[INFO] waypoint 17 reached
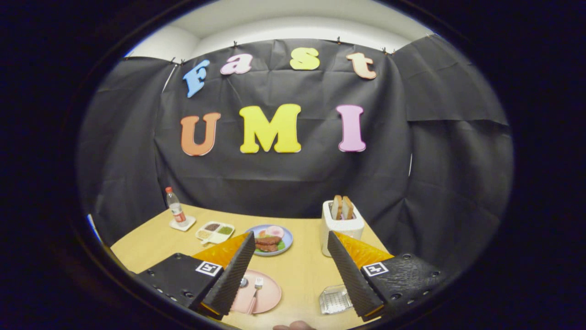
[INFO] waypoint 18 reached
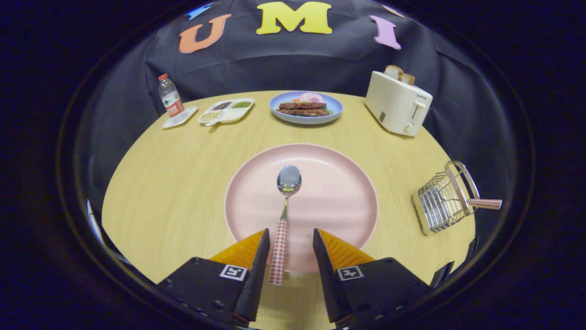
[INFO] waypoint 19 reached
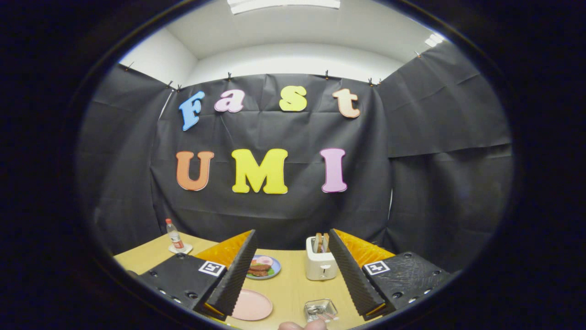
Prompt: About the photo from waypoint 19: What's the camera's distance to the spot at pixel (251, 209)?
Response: 83.3 cm

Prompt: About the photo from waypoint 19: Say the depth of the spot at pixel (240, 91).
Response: 94.1 cm

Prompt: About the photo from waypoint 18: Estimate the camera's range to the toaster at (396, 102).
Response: 26.4 cm

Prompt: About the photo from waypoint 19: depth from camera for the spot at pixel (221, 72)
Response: 96.1 cm

